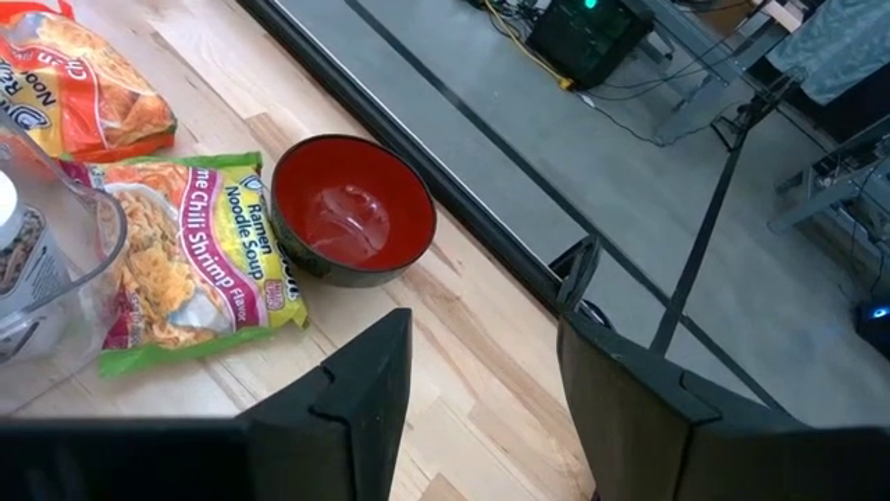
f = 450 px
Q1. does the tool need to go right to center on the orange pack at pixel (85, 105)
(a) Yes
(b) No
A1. b

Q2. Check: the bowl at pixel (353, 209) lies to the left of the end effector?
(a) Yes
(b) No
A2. a

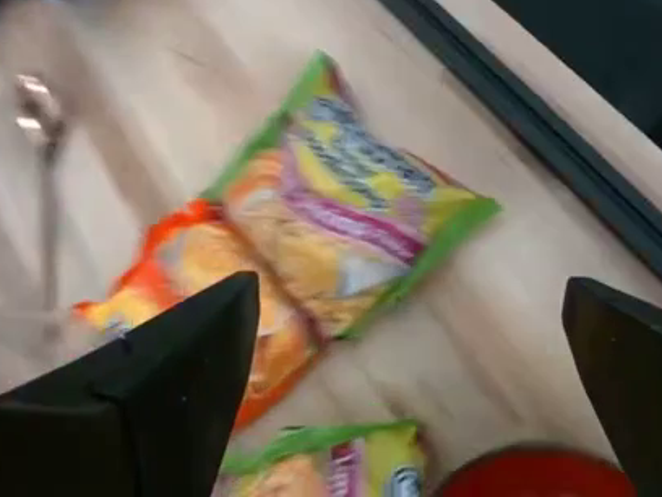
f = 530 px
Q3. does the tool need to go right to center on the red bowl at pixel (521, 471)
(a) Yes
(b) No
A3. a

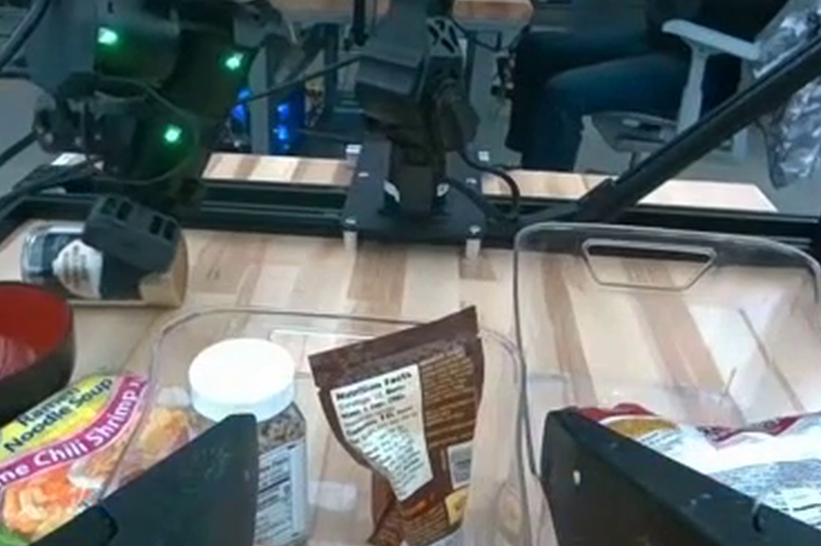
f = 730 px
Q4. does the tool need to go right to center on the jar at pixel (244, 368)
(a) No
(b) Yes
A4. a

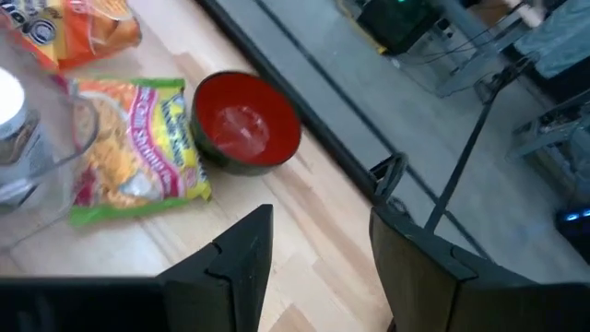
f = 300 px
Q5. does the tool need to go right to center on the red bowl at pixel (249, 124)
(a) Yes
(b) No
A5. b

